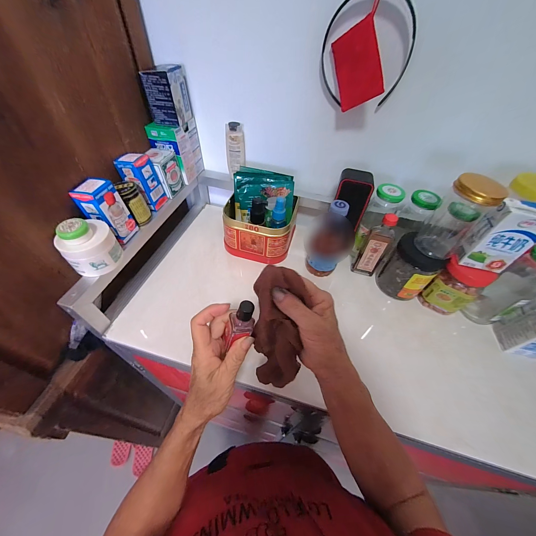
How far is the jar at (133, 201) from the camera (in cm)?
42.4
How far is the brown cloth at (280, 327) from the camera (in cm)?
28.2
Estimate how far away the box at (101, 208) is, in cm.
38.3
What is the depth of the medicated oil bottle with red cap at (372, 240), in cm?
46.4
